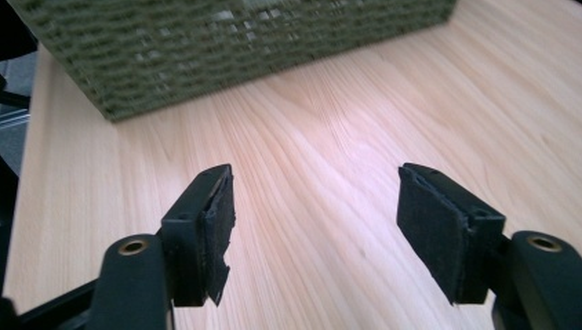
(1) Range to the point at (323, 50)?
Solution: 30.4 cm.
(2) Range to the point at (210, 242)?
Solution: 7.5 cm.
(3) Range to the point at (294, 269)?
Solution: 19.7 cm.
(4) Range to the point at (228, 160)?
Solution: 24.9 cm.
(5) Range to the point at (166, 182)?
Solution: 24.0 cm.
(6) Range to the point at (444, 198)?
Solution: 7.7 cm.
